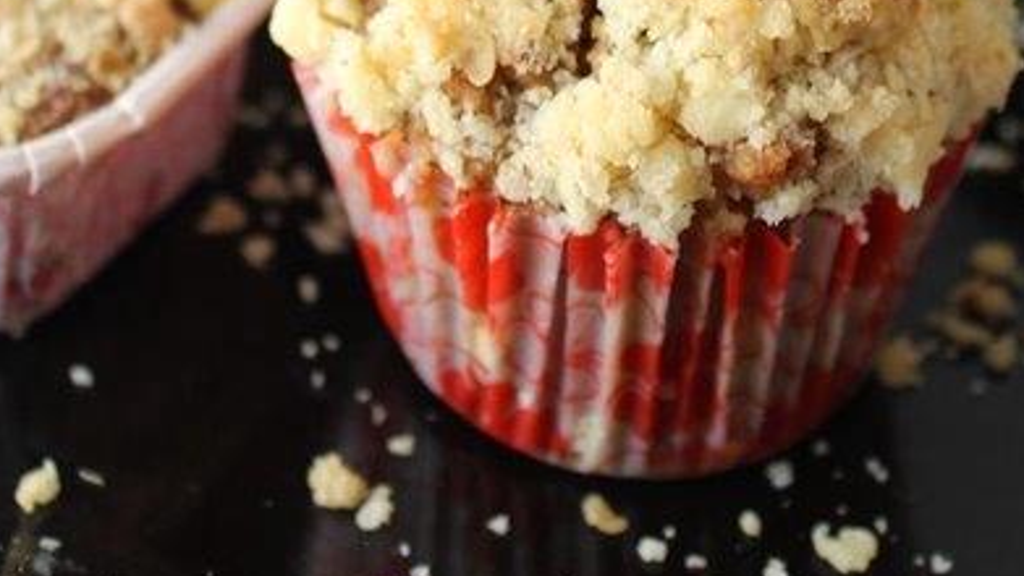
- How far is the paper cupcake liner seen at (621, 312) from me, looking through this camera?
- I'd estimate 40.2 centimeters.
